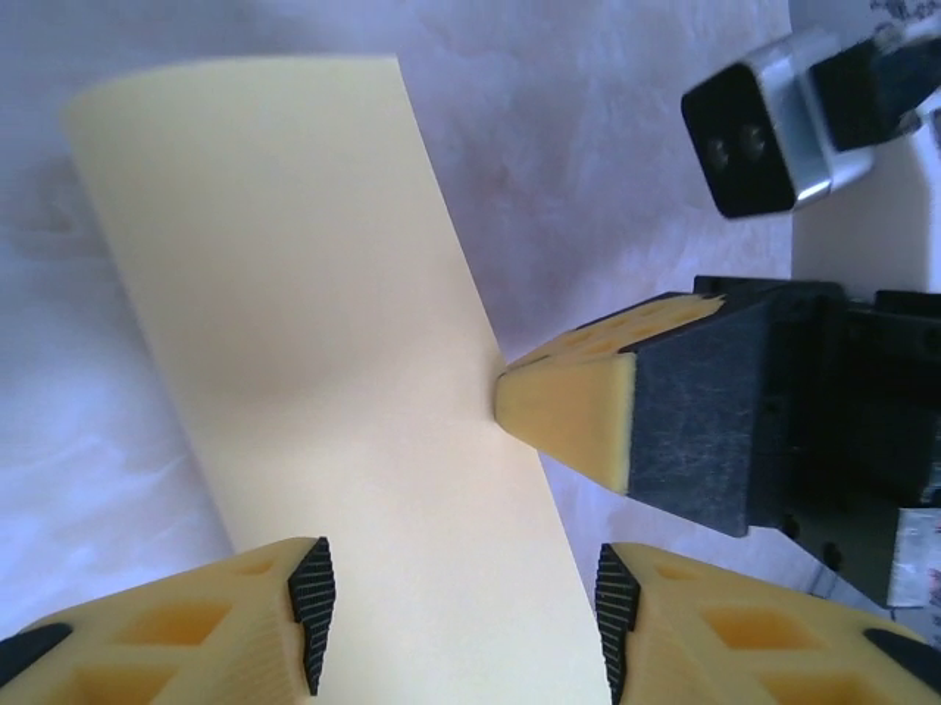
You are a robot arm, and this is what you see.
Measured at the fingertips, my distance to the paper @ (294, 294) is seventy-six millimetres.
